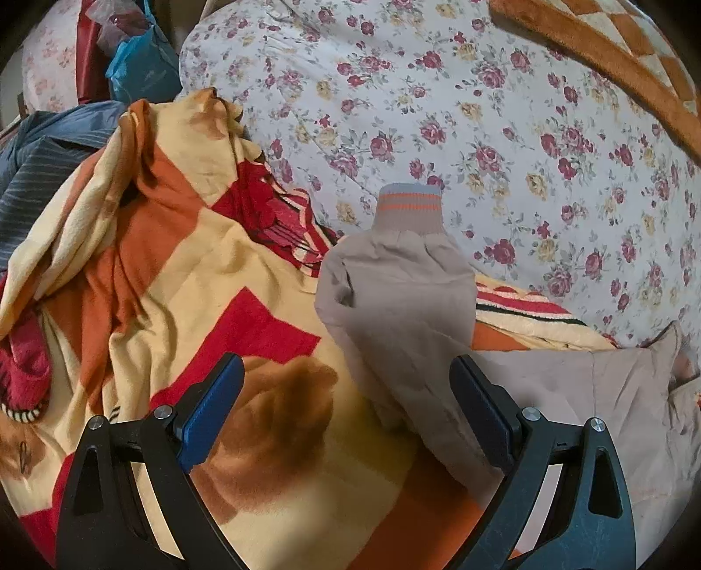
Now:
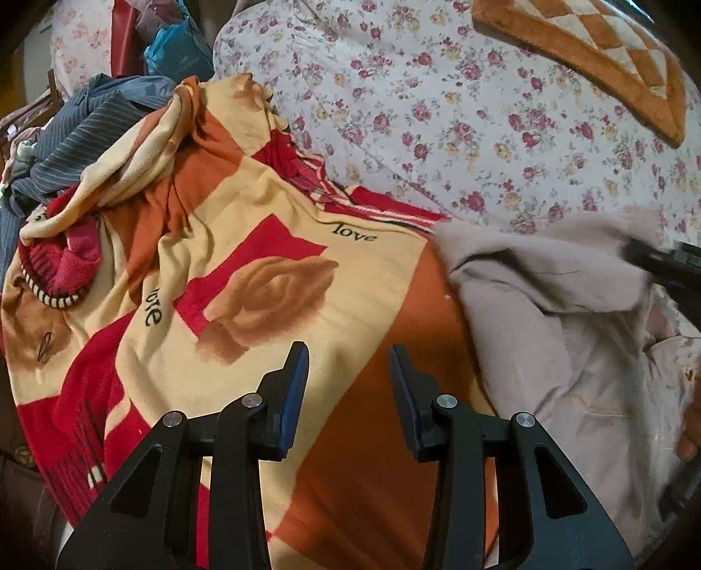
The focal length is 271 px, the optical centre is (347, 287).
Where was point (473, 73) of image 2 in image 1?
[495, 78]
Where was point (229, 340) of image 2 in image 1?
[212, 490]
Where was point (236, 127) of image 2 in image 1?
[192, 165]
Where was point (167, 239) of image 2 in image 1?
[118, 336]
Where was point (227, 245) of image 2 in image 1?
[193, 333]
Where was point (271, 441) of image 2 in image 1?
on the gripper
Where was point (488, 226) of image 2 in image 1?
[516, 281]
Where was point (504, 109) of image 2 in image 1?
[535, 128]
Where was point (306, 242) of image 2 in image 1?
[293, 328]
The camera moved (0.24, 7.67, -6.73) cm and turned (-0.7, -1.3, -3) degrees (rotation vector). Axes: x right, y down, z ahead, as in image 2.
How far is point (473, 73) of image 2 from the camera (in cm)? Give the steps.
Same point in image 1: (495, 78)
Lens distortion: too large to triangulate
Depth ≈ 25.8 cm
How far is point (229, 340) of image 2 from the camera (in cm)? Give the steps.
Same point in image 1: (212, 490)
Lens distortion: too large to triangulate
Depth ≈ 18.2 cm
